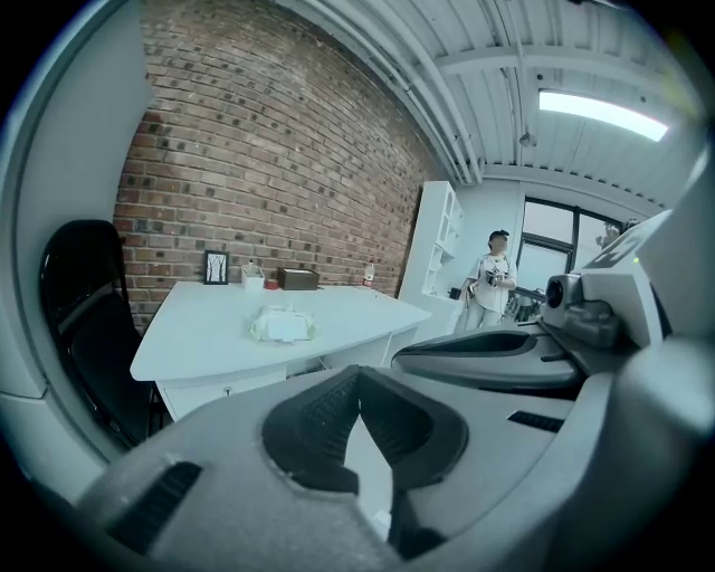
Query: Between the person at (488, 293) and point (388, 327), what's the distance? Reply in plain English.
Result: Around 1.35 meters.
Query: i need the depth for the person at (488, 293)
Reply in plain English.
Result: About 1.38 meters.
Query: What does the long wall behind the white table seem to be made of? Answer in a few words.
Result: Reddish-brown bricks
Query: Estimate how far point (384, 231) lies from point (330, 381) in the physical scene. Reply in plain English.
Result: Roughly 1.44 meters.
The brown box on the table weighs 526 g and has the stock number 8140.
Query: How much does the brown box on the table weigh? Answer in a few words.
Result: 526 g
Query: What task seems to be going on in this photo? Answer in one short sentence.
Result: A gripper seems to be approaching a white table, perhaps to pick up the pale packet on it.
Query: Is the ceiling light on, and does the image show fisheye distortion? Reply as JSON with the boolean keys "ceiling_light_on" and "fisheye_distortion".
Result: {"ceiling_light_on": true, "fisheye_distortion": true}
